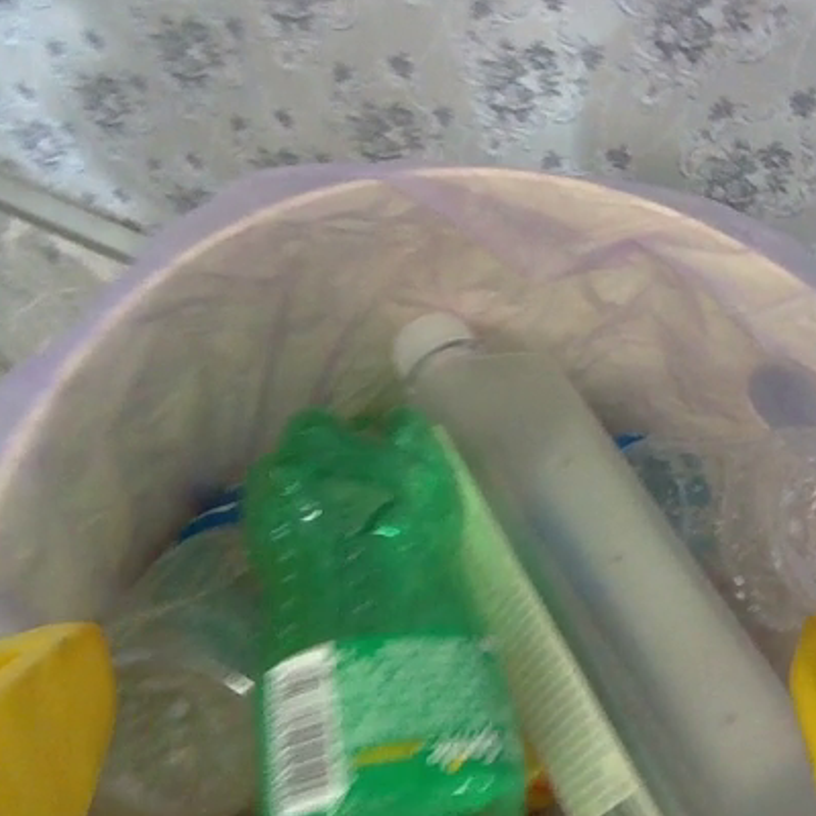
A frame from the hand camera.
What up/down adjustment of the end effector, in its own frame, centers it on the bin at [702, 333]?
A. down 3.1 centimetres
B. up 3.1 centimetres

A

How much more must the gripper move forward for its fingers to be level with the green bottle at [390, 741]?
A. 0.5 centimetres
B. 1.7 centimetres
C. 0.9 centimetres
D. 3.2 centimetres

D

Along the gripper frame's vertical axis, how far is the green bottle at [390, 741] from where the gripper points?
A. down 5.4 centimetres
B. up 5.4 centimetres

A

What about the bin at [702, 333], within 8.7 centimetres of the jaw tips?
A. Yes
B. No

B

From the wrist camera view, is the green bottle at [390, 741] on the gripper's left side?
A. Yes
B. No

A

